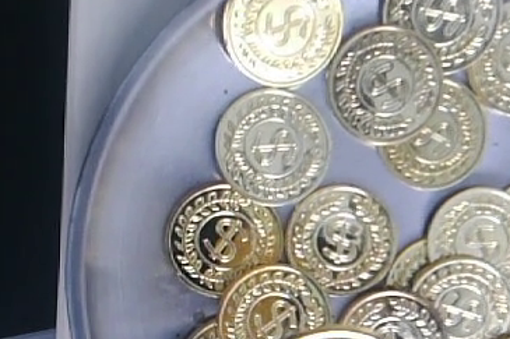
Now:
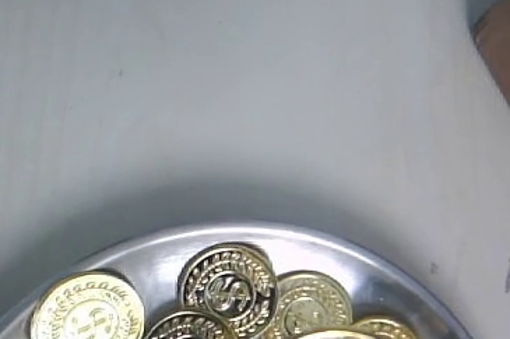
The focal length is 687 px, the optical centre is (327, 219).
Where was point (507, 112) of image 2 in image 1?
out of view
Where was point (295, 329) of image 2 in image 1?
[509, 69]
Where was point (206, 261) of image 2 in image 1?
out of view
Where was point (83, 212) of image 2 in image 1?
out of view
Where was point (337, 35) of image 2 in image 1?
out of view
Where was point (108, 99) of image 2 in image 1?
out of view
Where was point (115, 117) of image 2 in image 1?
out of view
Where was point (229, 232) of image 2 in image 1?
out of view
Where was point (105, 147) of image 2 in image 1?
out of view
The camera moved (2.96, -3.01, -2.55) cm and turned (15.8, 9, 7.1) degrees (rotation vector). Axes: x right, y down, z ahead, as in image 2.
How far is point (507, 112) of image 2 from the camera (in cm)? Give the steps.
Match in image 1: out of view, so can't triangulate
Depth by eye ≈ 28.3 cm
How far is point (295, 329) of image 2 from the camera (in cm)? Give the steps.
Match in image 1: (509, 69)
Lens distortion: small
With the camera's turn undone = (509, 69) rotated by (-15.8, -9, -7.1) degrees = (387, 248)
Parallax in x = 387 − 295 = 92 px
Pixels from centre = 387 − 327 = 60 px
Depth = (focal length × move right − pixels from centre × move ahead) ÷ parallax = (687 × 2.96 − 60 × (-2.55)) ÷ 92 = (2033.52 − (-153)) ÷ 92 = 2186.52 ÷ 92 = 23.8 cm
